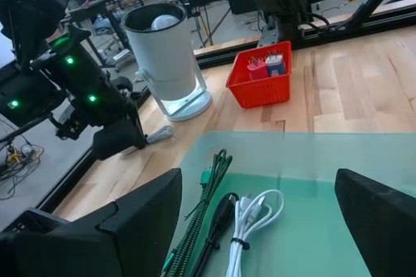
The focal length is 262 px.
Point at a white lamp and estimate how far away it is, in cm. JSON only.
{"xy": [166, 55], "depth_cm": 43.0}
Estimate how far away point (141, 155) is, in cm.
46.5
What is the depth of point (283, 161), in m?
0.348
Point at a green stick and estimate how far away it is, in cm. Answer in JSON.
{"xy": [206, 188], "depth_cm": 31.1}
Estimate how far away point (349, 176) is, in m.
0.097
